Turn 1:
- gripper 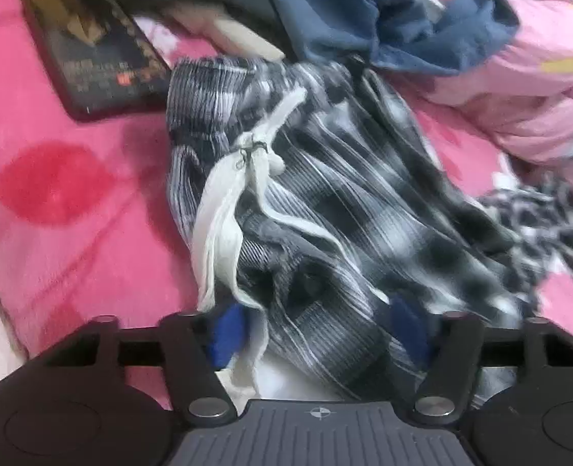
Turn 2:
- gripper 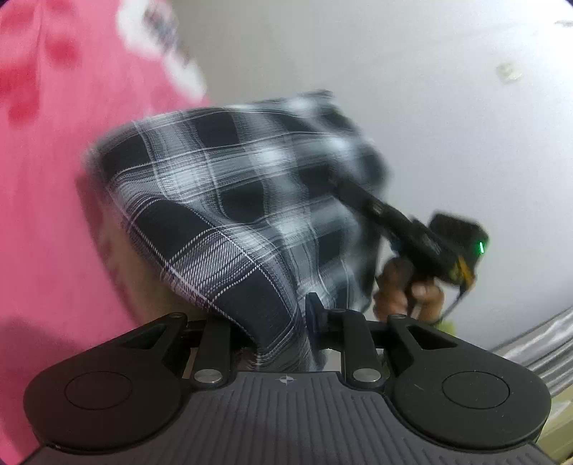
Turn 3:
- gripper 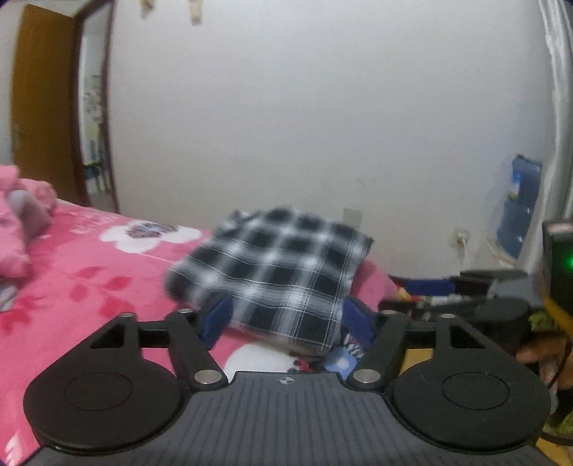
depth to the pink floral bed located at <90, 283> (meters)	0.41
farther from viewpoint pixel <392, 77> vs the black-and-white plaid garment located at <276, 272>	pixel <392, 77>
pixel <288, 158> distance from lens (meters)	1.19
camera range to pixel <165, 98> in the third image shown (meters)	1.27
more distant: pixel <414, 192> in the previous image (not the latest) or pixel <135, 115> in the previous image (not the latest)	pixel <414, 192> in the previous image (not the latest)
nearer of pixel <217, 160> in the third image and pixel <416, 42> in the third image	pixel <416, 42> in the third image
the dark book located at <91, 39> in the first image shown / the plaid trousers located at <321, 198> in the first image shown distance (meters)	0.17
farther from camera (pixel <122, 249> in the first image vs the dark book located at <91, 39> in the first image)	dark book located at <91, 39> in the first image
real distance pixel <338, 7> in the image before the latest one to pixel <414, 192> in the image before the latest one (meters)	0.86
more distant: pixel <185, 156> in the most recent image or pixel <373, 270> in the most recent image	pixel <185, 156> in the most recent image
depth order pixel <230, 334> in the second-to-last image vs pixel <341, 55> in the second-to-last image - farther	pixel <341, 55> in the second-to-last image
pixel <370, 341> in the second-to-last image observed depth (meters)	0.08
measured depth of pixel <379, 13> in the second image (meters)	0.78
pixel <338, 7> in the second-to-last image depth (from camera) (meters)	0.82
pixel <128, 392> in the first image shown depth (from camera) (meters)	0.07
